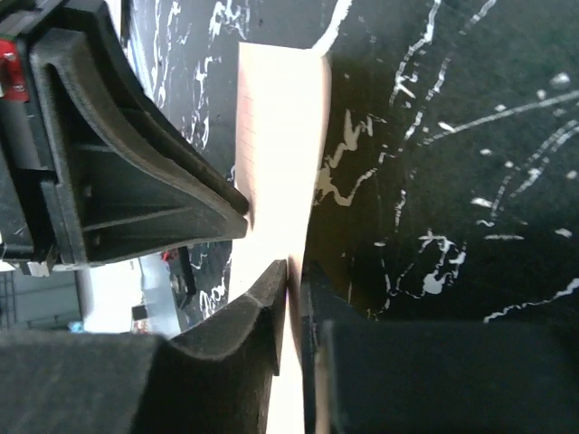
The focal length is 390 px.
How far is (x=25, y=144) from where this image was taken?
0.467 feet

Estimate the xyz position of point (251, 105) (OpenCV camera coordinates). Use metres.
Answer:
(-0.019, -0.057, 0.202)

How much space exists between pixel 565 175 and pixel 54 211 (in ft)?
0.56

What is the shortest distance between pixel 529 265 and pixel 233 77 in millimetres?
187

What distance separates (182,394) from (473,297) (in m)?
0.08

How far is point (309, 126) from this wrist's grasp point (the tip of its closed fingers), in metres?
0.06

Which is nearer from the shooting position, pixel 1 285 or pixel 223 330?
pixel 223 330

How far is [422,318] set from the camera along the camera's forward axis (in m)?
0.11

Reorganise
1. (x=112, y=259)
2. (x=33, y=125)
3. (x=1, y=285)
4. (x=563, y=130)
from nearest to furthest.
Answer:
1. (x=563, y=130)
2. (x=33, y=125)
3. (x=112, y=259)
4. (x=1, y=285)

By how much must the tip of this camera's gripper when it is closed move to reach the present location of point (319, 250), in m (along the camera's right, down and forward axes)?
(0.012, -0.005, 0.012)

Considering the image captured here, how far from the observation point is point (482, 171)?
0.09 meters

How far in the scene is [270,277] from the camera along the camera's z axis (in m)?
0.12

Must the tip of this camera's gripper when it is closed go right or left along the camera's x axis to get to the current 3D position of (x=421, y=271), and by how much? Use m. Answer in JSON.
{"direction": "right", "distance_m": 0.037}

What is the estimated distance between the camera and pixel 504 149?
85mm

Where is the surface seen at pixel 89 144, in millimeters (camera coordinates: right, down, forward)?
(-75, -27, 152)

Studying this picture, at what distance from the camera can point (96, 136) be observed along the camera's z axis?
153 mm

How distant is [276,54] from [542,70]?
0.12m

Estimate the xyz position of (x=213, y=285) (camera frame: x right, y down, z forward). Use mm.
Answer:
(-59, 54, 313)

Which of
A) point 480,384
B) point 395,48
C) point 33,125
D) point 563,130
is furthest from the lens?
point 33,125

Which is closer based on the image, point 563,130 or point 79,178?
point 563,130

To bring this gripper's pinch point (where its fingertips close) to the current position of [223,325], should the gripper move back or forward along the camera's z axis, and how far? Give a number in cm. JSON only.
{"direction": "back", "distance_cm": 6.6}

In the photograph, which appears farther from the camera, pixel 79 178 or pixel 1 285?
pixel 1 285

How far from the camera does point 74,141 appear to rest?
149 mm

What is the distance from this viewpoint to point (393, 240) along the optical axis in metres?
0.12

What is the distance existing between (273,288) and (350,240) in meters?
0.04

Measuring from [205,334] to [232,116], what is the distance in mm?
176

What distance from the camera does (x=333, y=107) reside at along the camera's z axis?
0.14 meters
